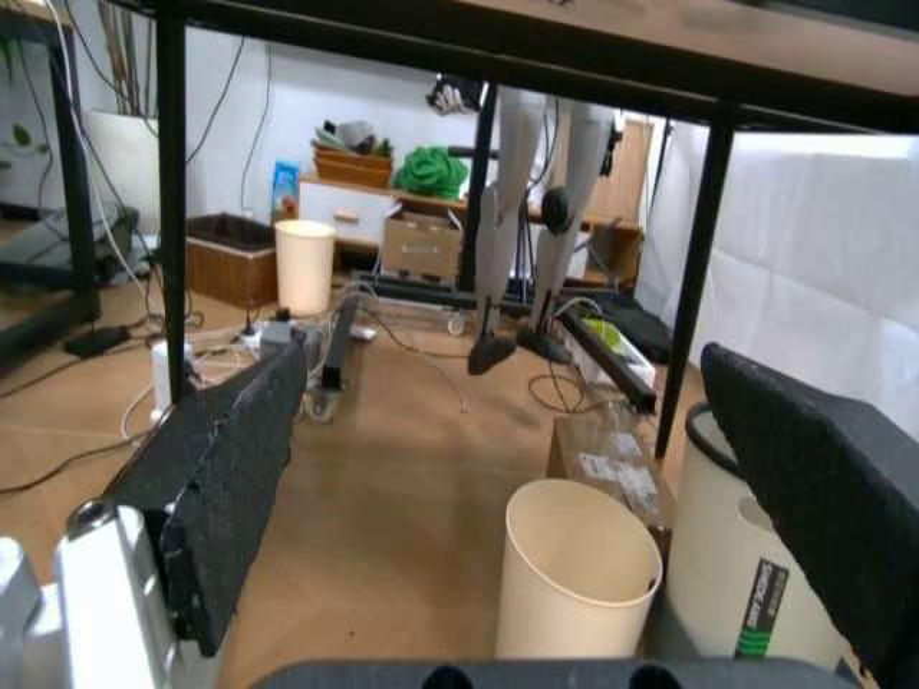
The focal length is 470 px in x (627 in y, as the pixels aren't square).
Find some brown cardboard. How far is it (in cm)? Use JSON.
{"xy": [422, 244], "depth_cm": 215.6}
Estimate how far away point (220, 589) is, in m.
0.082
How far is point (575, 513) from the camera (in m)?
0.778
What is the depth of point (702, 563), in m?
0.560
